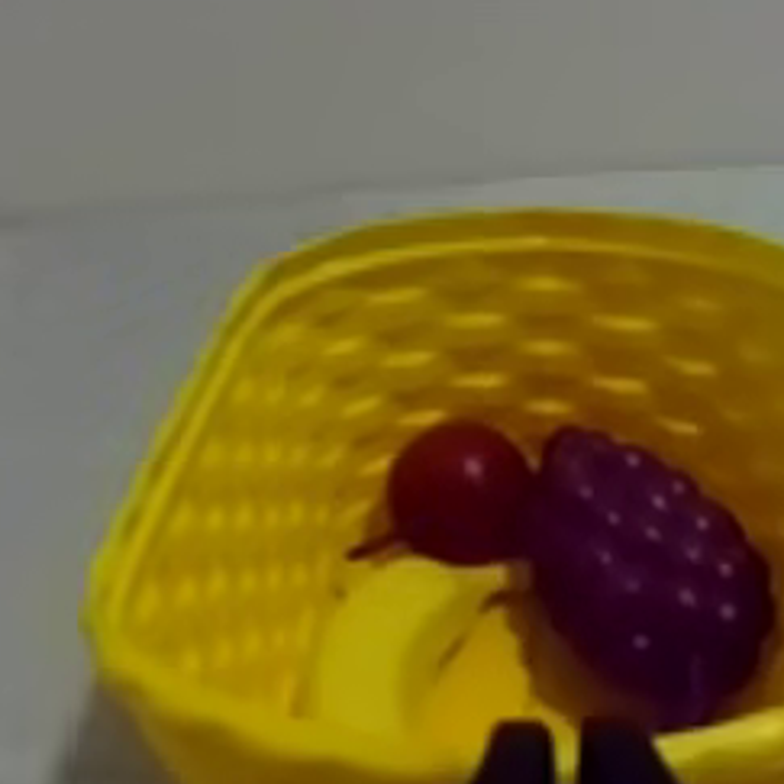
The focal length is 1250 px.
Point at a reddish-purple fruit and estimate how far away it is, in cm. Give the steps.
Location: (643, 559)
Edge pixels: (535, 487), (756, 670)
Size in the image = sqrt((756 - 535)^2 + (670 - 487)^2) = 287 px
Physical size ≈ 8.7 cm
Distance from the camera = focal length * physical size / size in the image = 1250 * 8.7 / 287 = 37.9 cm
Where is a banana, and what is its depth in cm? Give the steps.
Location: (411, 601)
Edge pixels: (343, 602), (440, 665)
Size in the image = sqrt((440 - 343)^2 + (665 - 602)^2) = 116 px
Physical size ≈ 3.5 cm
Distance from the camera = focal length * physical size / size in the image = 1250 * 3.5 / 116 = 37.7 cm
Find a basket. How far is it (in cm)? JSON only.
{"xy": [530, 321], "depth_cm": 41.1}
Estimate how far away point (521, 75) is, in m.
0.636
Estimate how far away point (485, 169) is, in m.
0.664
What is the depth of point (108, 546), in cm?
28.0
